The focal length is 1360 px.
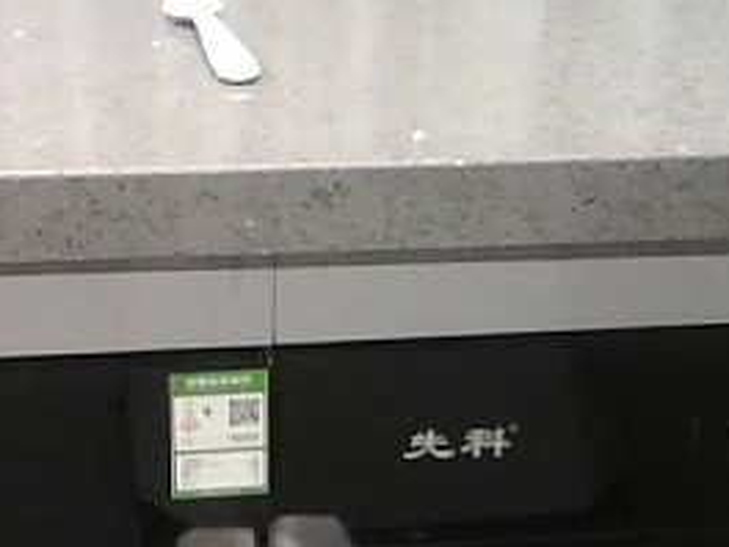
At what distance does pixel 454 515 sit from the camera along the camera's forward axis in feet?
2.121

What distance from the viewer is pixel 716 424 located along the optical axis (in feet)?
2.130

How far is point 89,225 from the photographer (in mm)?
545

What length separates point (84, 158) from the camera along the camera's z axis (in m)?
0.548

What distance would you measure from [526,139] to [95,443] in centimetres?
22.9

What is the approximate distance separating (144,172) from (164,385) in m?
0.103

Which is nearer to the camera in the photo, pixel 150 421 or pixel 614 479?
pixel 150 421

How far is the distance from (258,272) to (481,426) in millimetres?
133

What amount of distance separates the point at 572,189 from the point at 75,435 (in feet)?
0.780

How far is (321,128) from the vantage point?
1.952ft

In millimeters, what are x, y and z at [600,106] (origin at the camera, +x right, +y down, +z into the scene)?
(106, -75, 630)

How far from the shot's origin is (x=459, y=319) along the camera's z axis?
0.603m

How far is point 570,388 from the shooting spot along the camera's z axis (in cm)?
62.8

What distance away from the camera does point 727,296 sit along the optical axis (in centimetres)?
62.1

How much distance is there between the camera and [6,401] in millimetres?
580

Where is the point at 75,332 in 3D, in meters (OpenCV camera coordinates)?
(-0.122, 0.025, 0.572)

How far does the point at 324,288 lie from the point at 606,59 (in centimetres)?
21.5

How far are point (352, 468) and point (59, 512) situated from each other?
134mm

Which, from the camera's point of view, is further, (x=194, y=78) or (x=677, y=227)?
(x=194, y=78)

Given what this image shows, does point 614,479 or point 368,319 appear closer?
point 368,319

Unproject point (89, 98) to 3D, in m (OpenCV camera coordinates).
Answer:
(-0.126, -0.081, 0.622)
